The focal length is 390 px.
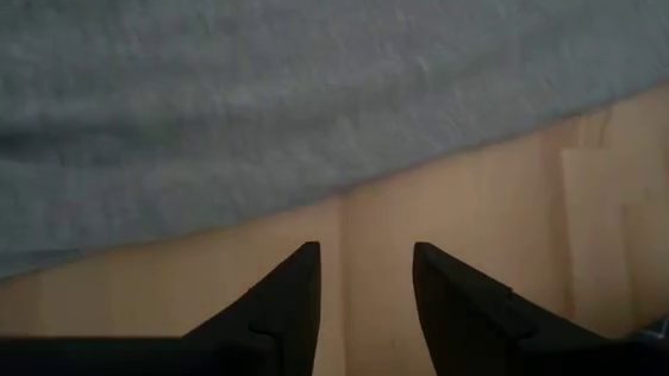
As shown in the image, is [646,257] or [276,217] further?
[646,257]

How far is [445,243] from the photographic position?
7.48 inches

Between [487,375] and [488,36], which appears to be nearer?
[487,375]

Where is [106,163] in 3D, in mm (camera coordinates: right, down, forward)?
(-85, -9, 144)

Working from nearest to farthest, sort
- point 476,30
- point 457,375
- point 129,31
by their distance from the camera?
point 457,375
point 129,31
point 476,30

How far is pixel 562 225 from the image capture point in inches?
8.50

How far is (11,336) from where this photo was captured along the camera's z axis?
5.08 inches

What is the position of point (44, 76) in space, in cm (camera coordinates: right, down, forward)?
(-10.5, -4.0, 14.0)

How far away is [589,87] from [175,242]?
0.249 m

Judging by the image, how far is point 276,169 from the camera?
0.165 m

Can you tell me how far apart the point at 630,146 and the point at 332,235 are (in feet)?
0.679

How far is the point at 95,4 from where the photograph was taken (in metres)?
0.148

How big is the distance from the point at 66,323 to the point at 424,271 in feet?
0.416

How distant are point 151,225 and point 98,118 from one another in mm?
45

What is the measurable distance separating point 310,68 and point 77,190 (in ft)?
0.344

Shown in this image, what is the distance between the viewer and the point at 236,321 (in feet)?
0.204

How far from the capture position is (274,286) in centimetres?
7.6

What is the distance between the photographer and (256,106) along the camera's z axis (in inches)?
6.48

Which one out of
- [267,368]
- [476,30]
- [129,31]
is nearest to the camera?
[267,368]

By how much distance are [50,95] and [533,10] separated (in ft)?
0.802

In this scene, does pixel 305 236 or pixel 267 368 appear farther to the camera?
pixel 305 236

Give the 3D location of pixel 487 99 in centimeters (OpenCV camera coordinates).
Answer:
(8.2, -4.8, 20.7)

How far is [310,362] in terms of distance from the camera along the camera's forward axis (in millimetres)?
87
